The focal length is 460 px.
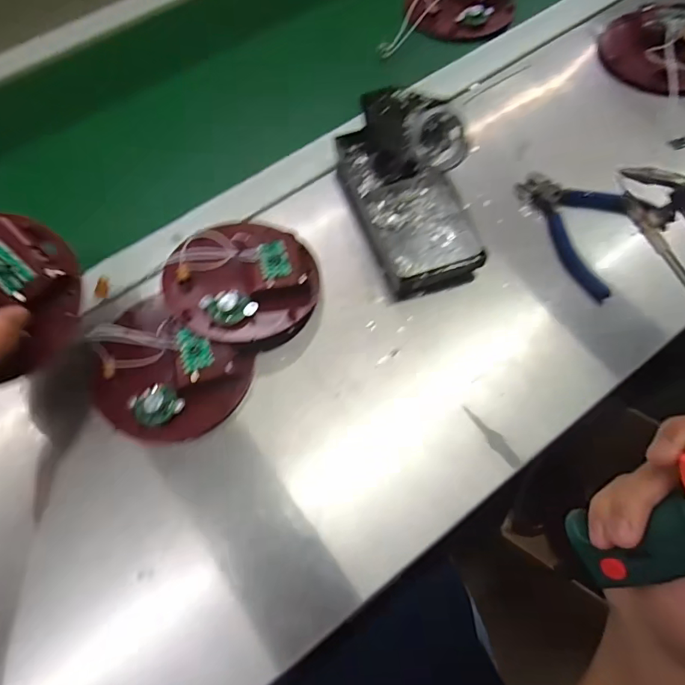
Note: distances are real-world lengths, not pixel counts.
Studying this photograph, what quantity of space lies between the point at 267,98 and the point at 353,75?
101 millimetres

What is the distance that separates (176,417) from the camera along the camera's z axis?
1.071 ft

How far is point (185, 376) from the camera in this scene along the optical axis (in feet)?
1.072

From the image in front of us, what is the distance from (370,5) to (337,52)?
0.203 feet

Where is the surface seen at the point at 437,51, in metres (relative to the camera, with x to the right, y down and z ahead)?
(0.104, -0.321, 0.509)

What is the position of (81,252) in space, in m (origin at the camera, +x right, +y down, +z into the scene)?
(-0.261, -0.090, 0.451)

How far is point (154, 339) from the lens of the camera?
0.319 m

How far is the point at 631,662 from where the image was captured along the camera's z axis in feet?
0.828

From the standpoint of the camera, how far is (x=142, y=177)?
48.2cm

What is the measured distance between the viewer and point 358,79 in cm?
51.7

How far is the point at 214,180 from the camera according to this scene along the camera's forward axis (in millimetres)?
519

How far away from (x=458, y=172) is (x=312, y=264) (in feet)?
0.563

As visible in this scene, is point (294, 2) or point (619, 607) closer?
point (619, 607)

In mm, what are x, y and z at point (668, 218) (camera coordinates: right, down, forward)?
(136, -53, 197)

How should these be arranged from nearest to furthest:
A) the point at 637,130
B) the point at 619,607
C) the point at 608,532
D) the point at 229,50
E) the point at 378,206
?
1. the point at 608,532
2. the point at 619,607
3. the point at 378,206
4. the point at 637,130
5. the point at 229,50

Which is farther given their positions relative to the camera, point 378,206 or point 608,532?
point 378,206

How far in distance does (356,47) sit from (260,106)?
0.124m

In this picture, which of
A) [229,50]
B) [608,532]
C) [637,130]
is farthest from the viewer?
[229,50]

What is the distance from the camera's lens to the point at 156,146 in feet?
1.594

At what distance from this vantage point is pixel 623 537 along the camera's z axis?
22.3 cm

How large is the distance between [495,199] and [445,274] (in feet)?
0.359

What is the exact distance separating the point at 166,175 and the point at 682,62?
537mm
